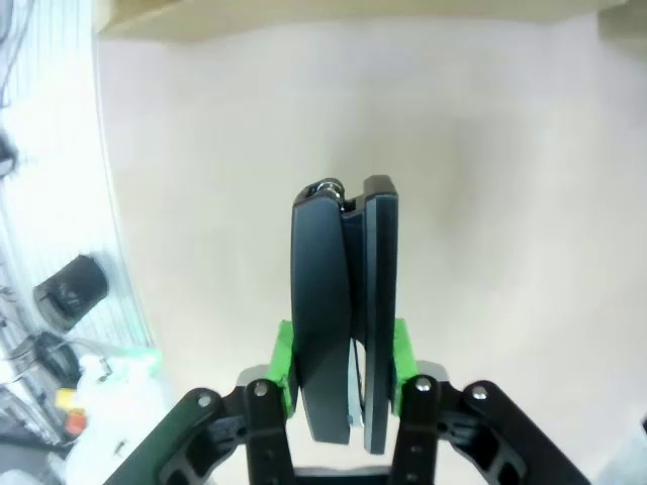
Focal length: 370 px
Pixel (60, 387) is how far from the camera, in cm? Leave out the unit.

59.5

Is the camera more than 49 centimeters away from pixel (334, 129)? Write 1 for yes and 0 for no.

0

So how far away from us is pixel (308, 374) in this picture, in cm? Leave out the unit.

13.1

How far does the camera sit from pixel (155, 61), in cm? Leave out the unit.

21.6

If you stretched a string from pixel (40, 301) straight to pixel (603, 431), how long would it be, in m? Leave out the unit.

0.773

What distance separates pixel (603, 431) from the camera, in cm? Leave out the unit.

31.5

